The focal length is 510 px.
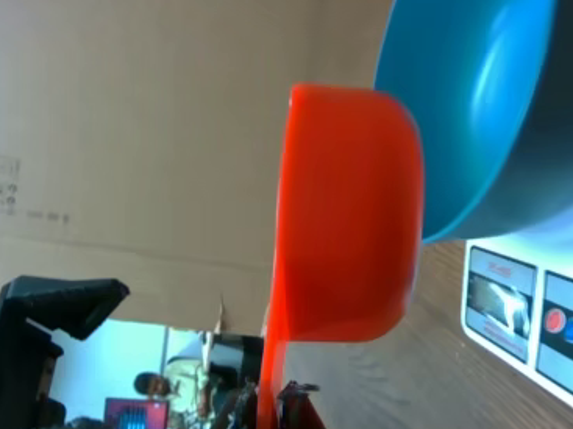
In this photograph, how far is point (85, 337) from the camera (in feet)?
1.20

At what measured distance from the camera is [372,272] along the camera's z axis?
0.320 ft

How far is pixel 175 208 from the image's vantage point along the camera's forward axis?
102.0cm

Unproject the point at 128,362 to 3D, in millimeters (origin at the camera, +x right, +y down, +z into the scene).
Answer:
(-978, 921, 3102)

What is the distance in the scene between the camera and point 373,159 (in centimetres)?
9.9

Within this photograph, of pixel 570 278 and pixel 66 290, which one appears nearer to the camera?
pixel 570 278

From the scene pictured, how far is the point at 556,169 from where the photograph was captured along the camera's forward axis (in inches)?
7.35

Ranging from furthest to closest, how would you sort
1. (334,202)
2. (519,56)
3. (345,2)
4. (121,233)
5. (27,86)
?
(121,233) > (27,86) > (345,2) > (519,56) > (334,202)

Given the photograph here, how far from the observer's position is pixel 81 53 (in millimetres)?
900

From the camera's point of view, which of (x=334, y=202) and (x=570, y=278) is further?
(x=570, y=278)

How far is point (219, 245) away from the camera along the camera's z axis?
41.80 inches

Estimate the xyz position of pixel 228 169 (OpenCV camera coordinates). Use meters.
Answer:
(-0.116, -0.090, 1.024)

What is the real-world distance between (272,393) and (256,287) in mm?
1032

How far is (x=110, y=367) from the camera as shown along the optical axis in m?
3.08

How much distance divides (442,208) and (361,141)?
19.4 centimetres

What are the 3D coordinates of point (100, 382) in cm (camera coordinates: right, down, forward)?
(-115.4, 104.8, 309.6)

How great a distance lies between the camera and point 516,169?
179 mm

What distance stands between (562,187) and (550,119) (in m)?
0.04

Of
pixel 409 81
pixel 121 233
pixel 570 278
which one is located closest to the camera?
pixel 570 278

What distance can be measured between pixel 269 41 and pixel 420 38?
0.71 meters

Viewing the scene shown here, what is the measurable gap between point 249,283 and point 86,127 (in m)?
0.45

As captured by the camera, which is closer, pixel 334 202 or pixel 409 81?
pixel 334 202

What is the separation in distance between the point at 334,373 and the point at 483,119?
1.321ft
